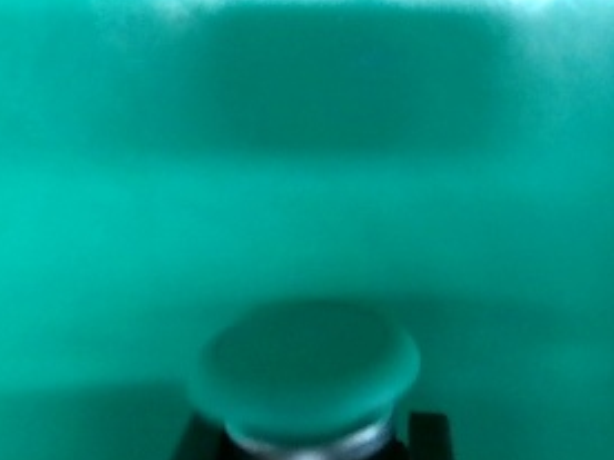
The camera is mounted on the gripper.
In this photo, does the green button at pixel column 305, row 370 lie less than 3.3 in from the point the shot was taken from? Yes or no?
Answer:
no
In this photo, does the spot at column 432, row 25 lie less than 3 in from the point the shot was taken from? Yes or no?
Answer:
no
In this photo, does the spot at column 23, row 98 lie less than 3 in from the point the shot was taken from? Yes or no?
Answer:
no
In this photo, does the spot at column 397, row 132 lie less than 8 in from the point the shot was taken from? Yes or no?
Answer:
yes
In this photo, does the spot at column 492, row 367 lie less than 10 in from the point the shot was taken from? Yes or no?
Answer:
yes
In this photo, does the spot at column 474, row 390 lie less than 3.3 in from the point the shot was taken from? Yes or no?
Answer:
no
